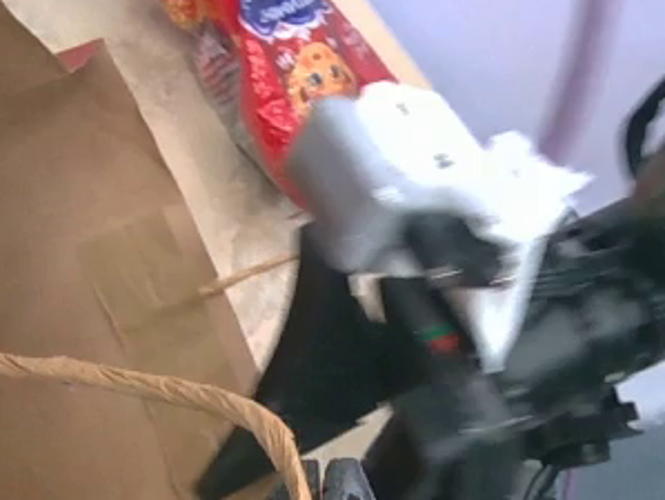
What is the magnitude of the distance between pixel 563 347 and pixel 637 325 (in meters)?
0.027

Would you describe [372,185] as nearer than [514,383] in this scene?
Yes

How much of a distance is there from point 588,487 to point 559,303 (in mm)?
520

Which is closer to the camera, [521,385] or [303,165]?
[303,165]

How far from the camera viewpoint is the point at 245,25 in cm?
55.6

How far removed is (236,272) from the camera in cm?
57.9

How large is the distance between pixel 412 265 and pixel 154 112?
1.391 ft

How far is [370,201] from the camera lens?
0.197 metres

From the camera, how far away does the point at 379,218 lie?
0.647 ft

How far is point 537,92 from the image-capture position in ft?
2.665

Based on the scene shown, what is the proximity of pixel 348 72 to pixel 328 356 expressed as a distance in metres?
0.359

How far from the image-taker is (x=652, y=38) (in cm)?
73.2

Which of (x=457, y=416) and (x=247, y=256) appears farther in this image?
(x=247, y=256)

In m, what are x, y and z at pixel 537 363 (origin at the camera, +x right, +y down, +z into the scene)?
(0.060, 0.033, 0.249)

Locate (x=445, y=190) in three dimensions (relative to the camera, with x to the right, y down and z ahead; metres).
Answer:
(0.025, -0.013, 0.194)

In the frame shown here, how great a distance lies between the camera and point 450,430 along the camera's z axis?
222mm

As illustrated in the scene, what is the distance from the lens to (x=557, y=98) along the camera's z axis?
80.6 centimetres

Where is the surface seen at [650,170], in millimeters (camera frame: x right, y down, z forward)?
(89, -22, 241)

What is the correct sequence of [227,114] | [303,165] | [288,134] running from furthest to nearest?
[227,114] → [288,134] → [303,165]

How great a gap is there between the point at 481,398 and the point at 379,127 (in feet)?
0.257

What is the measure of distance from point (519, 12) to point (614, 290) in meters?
0.567

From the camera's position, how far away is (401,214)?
197mm

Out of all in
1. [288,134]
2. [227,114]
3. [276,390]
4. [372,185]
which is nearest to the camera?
[372,185]
